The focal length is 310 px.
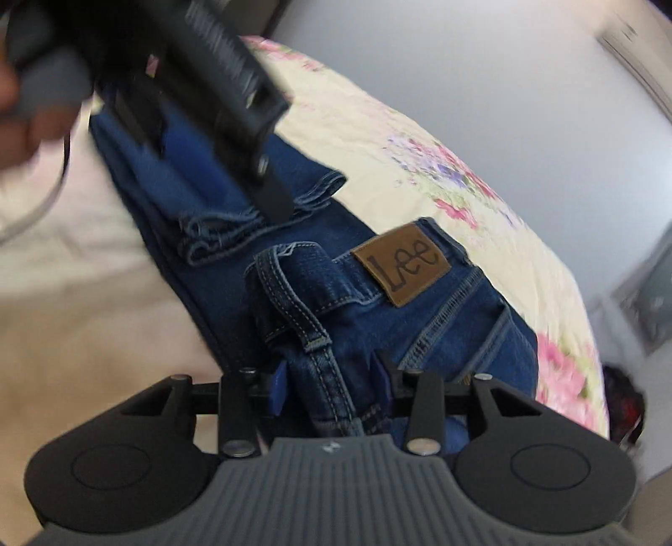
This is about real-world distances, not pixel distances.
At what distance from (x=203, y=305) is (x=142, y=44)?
0.153 metres

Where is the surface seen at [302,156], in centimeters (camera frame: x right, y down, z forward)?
(-3.2, -13.2, 31.0)

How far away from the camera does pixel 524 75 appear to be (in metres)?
1.421

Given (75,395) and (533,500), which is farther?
(75,395)

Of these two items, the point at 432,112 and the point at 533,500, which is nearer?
the point at 533,500

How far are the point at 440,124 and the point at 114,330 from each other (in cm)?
219.9

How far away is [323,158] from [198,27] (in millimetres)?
362

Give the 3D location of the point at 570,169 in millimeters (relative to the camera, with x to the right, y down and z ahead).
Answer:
(1570, -750, 1530)

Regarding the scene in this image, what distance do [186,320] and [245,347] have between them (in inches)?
1.60

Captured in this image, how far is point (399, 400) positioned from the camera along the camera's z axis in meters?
0.090

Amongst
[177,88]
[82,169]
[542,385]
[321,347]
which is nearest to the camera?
[177,88]

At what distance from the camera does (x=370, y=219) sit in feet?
1.184

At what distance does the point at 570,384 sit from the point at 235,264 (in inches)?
19.56

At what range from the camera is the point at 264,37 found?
6.255 ft

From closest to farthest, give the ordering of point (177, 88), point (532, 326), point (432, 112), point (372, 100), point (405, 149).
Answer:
point (177, 88) → point (532, 326) → point (405, 149) → point (372, 100) → point (432, 112)

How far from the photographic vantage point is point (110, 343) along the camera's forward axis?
141 millimetres

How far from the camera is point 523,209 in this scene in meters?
1.813

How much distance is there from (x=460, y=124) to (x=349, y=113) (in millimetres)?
1547

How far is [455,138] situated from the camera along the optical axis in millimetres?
1846

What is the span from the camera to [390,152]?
23.14 inches

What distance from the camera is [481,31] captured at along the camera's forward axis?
4.608ft

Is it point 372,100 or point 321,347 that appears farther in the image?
point 372,100

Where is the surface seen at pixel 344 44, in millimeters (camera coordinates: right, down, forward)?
(90, -1797, 1871)
